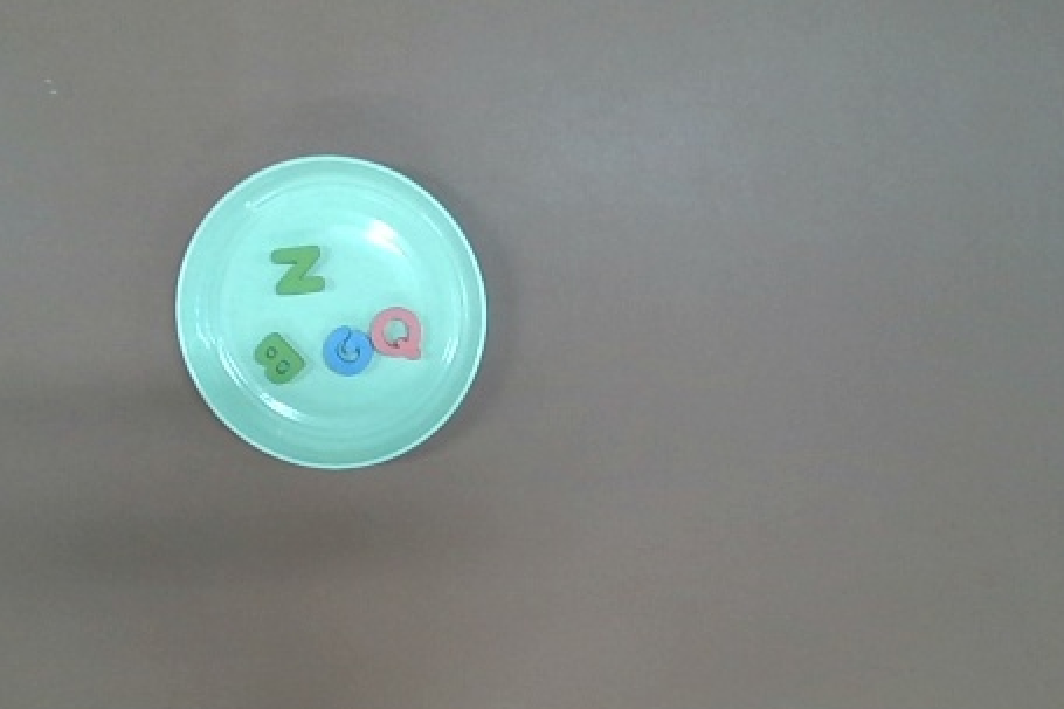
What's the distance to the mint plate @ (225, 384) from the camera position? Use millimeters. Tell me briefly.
Looking through the camera, the mint plate @ (225, 384) is about 596 mm away.

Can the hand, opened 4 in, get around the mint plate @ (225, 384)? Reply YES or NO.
NO

